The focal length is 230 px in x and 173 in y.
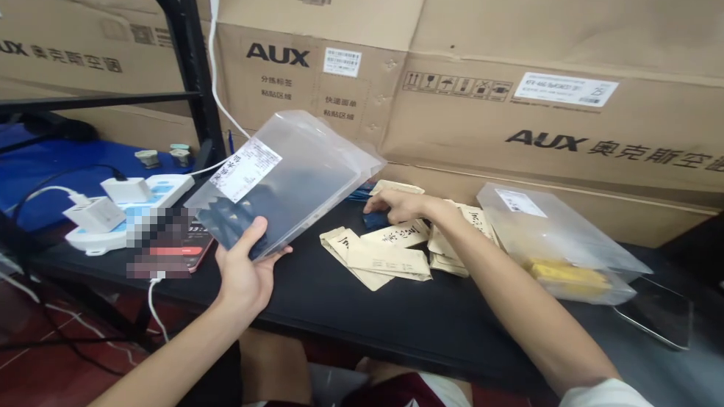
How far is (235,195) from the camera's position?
0.948 ft

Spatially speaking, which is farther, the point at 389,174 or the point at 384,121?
the point at 389,174

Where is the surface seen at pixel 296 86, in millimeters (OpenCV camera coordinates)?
(-130, -308, 428)

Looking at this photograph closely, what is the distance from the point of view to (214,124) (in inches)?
20.16

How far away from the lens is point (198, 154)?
0.56 m

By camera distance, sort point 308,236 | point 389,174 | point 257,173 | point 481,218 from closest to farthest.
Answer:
point 257,173
point 308,236
point 481,218
point 389,174

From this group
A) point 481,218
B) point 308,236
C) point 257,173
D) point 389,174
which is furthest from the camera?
point 389,174

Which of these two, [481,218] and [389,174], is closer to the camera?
[481,218]

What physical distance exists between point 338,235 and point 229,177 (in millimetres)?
206

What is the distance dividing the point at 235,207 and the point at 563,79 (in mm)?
571

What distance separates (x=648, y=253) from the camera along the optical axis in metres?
0.63

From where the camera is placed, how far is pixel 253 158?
0.900 ft

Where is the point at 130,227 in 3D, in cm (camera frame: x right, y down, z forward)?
(-34.5, 4.7, 34.0)

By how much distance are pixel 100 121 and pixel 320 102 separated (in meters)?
0.76

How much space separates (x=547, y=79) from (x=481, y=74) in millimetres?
107

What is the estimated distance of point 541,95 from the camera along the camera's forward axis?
38.3 cm

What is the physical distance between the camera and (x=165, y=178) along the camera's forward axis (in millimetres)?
467

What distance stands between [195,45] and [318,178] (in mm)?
456

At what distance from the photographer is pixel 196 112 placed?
48.2cm

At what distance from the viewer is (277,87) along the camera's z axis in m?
0.43

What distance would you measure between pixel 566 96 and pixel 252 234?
56.2 cm

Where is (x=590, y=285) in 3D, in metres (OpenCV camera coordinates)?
(0.341, 0.160, 0.378)
